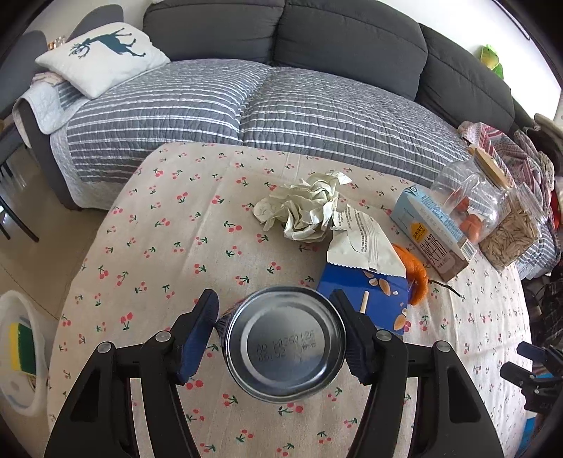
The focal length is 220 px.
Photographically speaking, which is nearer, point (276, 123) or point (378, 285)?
point (378, 285)

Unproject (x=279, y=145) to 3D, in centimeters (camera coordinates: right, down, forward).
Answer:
(0.6, -14.4, 31.5)

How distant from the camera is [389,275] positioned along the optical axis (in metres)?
0.185

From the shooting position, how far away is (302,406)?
0.130 metres

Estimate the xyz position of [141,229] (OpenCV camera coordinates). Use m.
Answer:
(-0.148, -0.010, 0.207)

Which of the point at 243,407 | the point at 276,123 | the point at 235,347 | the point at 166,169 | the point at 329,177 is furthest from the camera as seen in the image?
the point at 276,123

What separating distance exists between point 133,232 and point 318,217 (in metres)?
0.197

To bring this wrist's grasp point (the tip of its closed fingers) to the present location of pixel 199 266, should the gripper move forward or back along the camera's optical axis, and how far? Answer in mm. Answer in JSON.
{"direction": "forward", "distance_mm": 58}

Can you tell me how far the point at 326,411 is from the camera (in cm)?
12.7

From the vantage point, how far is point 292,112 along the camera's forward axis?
12.39 inches

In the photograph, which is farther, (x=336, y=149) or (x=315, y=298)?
(x=336, y=149)

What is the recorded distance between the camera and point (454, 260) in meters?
0.179

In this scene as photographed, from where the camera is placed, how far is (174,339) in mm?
70

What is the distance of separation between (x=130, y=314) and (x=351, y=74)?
2.835 feet

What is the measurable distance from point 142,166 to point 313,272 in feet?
0.904

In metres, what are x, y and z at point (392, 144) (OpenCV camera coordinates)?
(0.201, -0.160, 0.308)

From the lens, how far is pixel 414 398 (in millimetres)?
129

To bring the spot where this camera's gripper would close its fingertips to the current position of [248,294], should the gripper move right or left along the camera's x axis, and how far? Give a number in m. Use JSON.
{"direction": "left", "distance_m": 0.023}

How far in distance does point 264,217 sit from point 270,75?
54.0 cm

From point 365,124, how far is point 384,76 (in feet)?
1.719

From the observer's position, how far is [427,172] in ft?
1.018

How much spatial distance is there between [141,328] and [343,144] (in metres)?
0.359

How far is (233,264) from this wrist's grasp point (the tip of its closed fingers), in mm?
76

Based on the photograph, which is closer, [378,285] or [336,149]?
[378,285]

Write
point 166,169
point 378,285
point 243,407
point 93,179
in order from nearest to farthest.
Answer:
point 243,407 < point 378,285 < point 166,169 < point 93,179

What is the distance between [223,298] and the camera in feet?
0.577

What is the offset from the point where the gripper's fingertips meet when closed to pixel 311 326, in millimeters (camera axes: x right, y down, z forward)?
(15, 1, -49)
